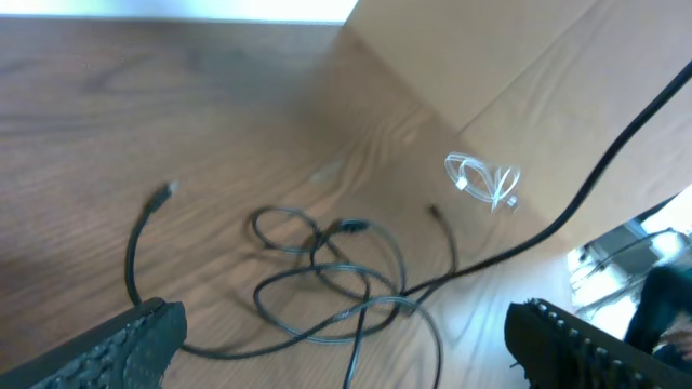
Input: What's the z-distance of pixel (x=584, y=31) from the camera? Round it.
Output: Roughly 69 centimetres.
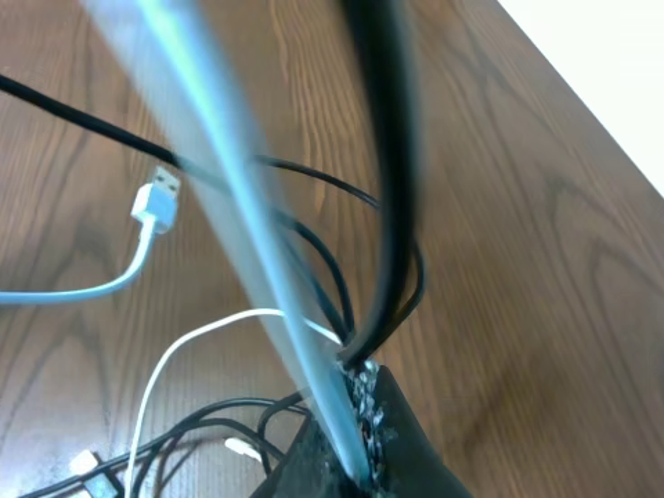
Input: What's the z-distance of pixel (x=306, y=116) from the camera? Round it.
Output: Roughly 53 centimetres.
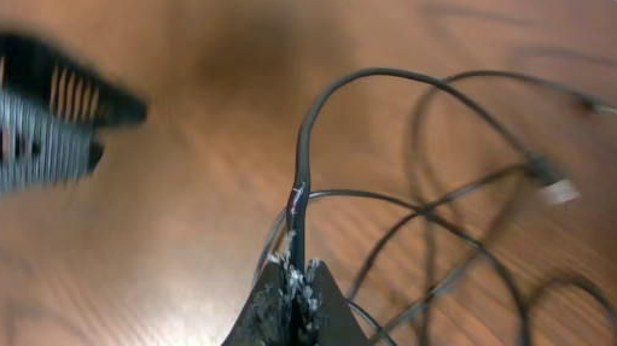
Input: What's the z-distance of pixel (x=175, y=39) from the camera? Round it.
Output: Roughly 41 centimetres.
